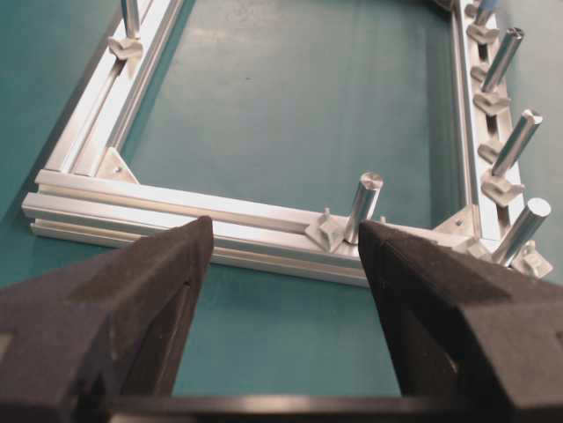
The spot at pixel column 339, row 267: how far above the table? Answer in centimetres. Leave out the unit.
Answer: 1.8
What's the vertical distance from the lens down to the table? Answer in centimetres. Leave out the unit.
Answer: 31.1
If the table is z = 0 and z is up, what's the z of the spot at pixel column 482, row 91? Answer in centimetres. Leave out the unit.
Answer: 3.7
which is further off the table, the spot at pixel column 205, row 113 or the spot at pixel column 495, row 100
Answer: spot at pixel column 495, row 100
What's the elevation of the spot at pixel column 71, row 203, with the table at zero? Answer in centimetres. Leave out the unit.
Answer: 3.2
